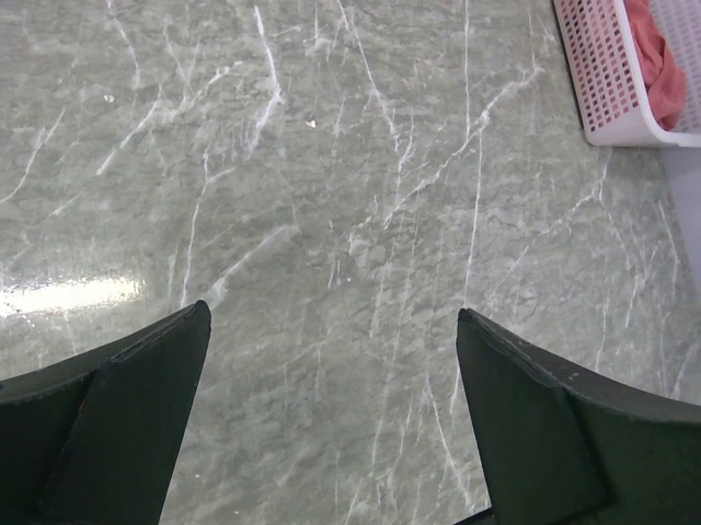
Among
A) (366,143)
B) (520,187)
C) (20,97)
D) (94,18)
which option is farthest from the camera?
(520,187)

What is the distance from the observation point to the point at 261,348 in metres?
0.37

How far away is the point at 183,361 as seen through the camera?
126mm

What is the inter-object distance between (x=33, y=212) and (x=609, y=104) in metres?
0.65

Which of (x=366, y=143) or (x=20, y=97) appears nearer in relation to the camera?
(x=20, y=97)

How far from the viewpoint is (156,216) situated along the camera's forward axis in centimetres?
35.0

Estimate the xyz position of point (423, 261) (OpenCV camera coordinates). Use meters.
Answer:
(0.078, -0.004, 0.453)

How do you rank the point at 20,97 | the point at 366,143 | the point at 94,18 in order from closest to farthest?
the point at 20,97
the point at 94,18
the point at 366,143

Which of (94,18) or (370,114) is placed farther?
(370,114)

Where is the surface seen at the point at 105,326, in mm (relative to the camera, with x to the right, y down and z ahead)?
(-184, 46, 322)

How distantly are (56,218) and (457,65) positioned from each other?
0.46 m

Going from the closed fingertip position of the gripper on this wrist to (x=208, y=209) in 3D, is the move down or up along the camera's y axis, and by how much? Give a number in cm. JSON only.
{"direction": "up", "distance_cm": 6.6}

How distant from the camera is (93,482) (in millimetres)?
83

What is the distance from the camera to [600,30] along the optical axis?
54.7cm

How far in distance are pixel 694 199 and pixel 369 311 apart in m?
0.60

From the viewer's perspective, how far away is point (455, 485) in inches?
16.80

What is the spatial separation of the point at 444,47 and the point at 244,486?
1.697 ft

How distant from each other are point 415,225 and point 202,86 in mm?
247

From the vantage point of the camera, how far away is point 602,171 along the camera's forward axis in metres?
0.61

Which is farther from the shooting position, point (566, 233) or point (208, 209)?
point (566, 233)

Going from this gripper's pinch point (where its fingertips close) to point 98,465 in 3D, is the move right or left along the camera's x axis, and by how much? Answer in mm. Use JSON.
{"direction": "left", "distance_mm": 44}

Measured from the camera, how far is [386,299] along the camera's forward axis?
1.403ft

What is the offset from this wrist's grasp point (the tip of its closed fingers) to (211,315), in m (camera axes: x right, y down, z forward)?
(-0.108, 0.024, 0.207)

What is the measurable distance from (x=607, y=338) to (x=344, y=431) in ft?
1.26

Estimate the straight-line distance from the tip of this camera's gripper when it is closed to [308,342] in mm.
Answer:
246

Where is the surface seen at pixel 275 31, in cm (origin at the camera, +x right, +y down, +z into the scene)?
(-7.3, -23.4, 42.4)

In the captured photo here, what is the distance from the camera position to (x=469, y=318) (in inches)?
5.49
